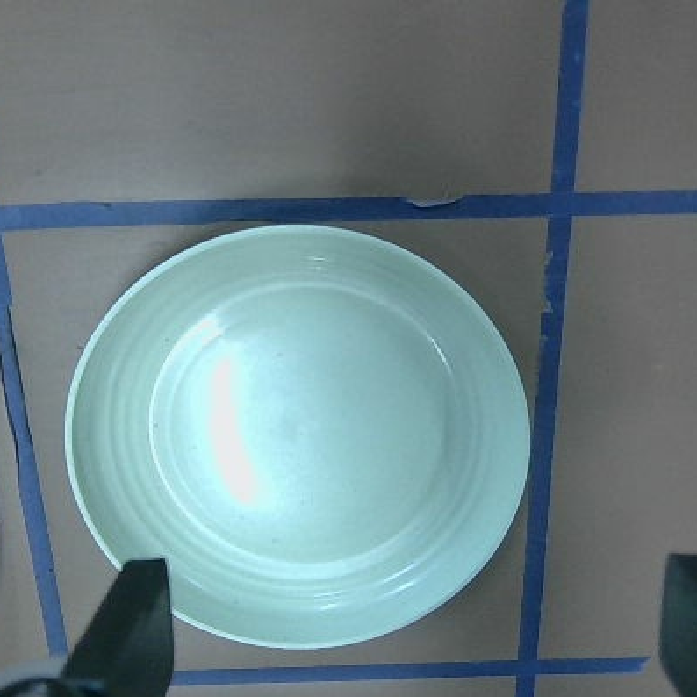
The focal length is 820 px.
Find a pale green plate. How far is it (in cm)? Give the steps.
Position in the image: (299, 434)
Edge pixels: (64, 438), (531, 438)
Span in the image = 531 - 64 = 467 px
Physical span ≈ 19.6 cm
Distance = focal length * physical span / span in the image = 820 * 19.6 / 467 = 34.4 cm
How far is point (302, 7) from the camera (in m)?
0.311
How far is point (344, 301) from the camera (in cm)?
34.4
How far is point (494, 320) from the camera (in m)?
0.356
